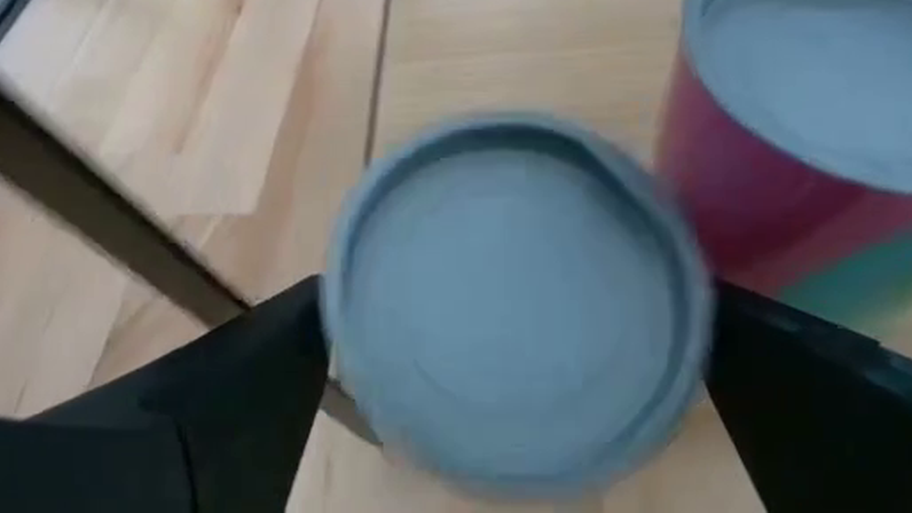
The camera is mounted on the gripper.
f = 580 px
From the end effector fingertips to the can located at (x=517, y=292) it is 1.9 cm.
